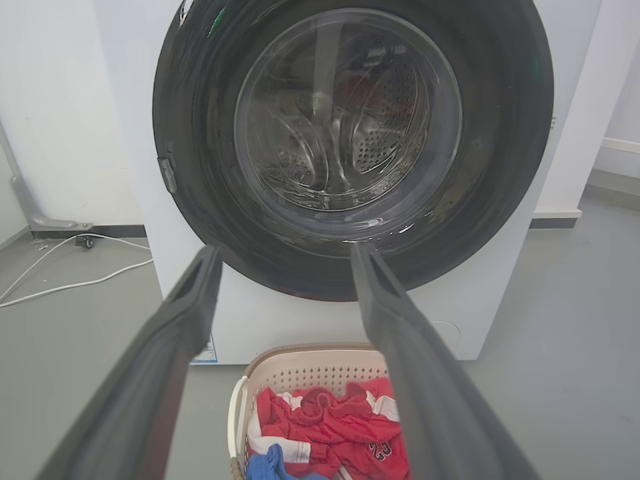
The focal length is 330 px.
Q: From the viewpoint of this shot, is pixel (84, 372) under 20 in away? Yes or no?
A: No.
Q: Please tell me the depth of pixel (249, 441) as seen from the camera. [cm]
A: I'd say 45.2 cm.
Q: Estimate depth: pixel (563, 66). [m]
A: Estimated at 0.410 m.
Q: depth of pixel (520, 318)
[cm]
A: Somewhere near 84.9 cm.
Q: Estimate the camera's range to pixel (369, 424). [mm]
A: I'd say 512 mm.
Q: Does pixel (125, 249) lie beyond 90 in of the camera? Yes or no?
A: No.
